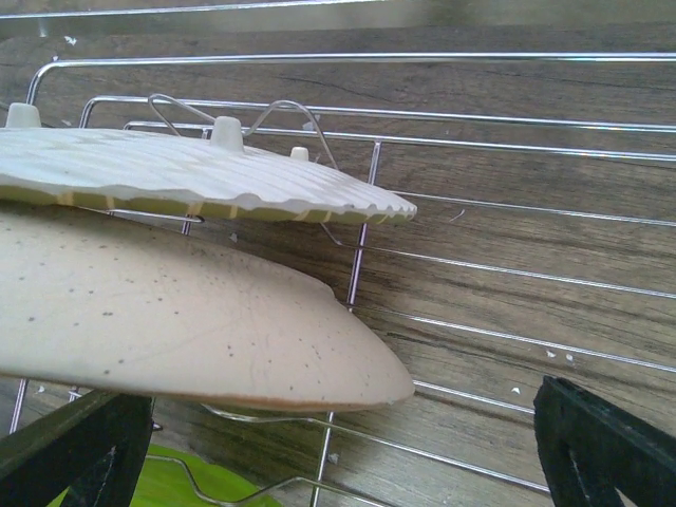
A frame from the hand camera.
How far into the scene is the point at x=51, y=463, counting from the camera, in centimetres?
6.4 cm
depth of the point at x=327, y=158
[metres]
0.252 m
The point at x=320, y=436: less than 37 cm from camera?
Yes
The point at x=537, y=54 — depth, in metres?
0.219 m
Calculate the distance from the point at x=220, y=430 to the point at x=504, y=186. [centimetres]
21.9 cm
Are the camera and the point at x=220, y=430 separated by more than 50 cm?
No
